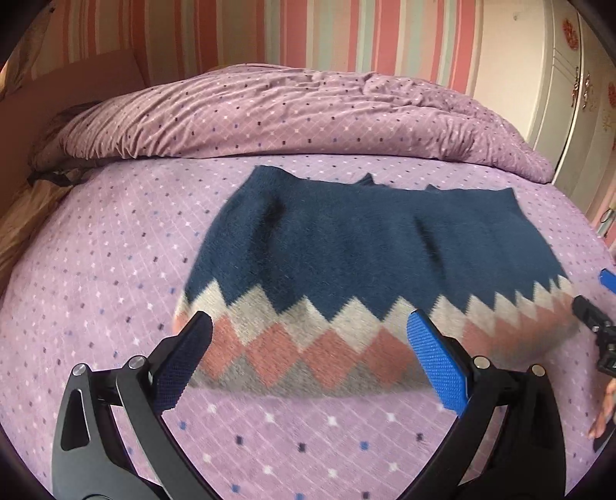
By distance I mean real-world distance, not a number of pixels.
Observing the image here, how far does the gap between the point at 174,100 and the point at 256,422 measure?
66.9cm

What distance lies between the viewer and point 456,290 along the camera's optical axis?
0.690ft

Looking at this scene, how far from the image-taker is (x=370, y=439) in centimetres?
14.7

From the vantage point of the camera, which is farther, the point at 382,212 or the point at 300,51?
the point at 300,51

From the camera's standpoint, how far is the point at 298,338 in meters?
0.18

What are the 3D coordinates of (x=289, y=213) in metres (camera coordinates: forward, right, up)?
(0.285, -0.022, 0.041)

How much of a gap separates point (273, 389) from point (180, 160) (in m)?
0.55

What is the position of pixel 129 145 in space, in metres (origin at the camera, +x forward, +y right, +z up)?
(0.454, -0.469, 0.267)

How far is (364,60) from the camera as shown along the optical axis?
104.1 cm

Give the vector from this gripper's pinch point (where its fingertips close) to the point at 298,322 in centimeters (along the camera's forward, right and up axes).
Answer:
(6.3, -0.7, -2.8)

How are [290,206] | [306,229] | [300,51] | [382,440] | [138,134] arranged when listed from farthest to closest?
[300,51] > [138,134] > [290,206] > [306,229] > [382,440]

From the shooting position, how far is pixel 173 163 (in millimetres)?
481

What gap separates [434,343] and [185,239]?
1.083 ft

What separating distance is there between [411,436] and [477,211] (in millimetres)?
312

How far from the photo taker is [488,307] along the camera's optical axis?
191 millimetres

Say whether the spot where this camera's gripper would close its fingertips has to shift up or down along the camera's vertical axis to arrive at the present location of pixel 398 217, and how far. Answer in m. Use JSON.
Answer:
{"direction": "up", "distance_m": 0.072}

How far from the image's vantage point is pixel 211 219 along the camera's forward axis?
34.2 centimetres

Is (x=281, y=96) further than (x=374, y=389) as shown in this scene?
Yes

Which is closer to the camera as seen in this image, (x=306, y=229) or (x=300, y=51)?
(x=306, y=229)

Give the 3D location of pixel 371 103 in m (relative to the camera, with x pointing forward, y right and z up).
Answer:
(0.496, 0.157, 0.355)

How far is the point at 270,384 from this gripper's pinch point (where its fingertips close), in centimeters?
7.5

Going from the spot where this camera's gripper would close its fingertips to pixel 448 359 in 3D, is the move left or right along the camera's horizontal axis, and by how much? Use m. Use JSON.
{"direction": "right", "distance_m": 0.052}

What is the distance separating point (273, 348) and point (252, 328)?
0.082 ft

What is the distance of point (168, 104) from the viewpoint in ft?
1.48

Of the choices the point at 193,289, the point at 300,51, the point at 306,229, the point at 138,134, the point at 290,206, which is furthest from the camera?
the point at 300,51

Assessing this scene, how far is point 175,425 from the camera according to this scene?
144 mm

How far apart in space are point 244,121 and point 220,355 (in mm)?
465
